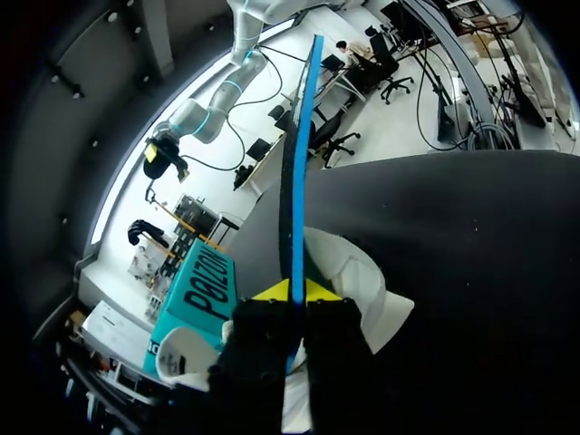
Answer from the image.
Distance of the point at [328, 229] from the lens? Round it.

roughly 0.3 m

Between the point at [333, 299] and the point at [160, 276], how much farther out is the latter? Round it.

roughly 2.2 m

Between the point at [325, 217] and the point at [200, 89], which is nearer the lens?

the point at [325, 217]

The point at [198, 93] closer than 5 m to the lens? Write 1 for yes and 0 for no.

1

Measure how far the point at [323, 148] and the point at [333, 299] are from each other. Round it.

roughly 3.0 m

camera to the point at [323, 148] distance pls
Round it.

roughly 2.8 m

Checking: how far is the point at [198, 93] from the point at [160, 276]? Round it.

roughly 3.1 m

